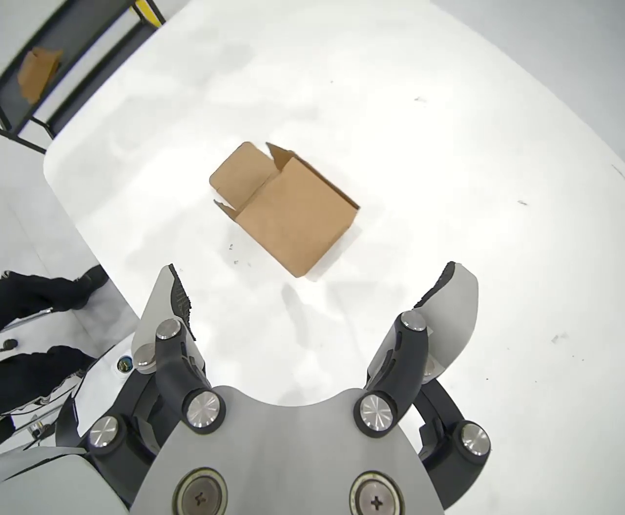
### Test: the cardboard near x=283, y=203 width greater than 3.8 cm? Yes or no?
yes

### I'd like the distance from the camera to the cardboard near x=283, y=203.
The camera is 21.4 cm from the cardboard near x=283, y=203.

